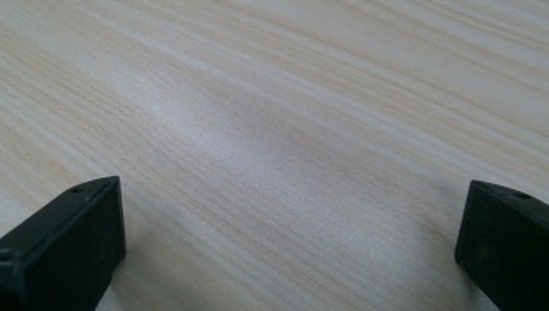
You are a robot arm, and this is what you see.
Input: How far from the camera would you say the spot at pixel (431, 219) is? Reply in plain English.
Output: It's 10.5 cm away.
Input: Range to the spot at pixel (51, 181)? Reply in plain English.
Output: 10.5 cm from the camera.
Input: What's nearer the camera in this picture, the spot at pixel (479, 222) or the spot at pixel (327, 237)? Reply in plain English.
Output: The closer one is the spot at pixel (479, 222).
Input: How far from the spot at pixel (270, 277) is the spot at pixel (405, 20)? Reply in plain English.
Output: Just about 11.2 cm.
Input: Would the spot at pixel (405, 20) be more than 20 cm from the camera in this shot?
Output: no
